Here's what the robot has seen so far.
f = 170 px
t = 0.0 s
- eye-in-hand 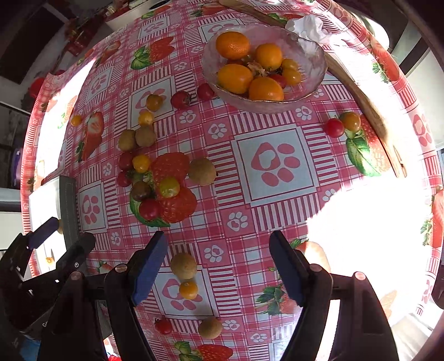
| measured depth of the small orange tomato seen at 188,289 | 15 centimetres |
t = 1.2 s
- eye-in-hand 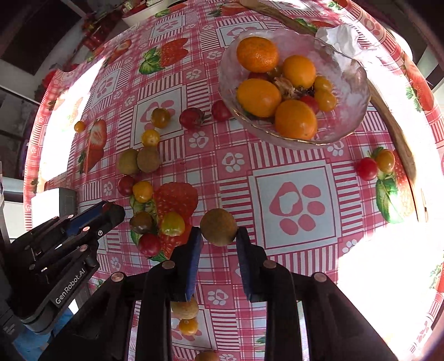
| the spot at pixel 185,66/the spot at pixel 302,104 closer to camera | the spot at pixel 302,104 |
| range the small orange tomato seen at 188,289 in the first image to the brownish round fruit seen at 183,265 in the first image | 3 centimetres |
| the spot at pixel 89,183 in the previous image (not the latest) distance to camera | 20 centimetres |
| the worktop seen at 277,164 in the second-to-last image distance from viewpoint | 16 centimetres |
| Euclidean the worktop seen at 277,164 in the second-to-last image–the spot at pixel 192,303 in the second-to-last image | 18 centimetres |
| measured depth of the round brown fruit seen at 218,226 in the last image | 11 centimetres |
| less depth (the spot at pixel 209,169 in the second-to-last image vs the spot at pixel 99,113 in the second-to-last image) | the spot at pixel 209,169 in the second-to-last image |
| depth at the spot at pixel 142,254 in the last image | 16 centimetres |
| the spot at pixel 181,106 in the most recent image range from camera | 17 centimetres |
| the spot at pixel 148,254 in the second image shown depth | 14 centimetres |
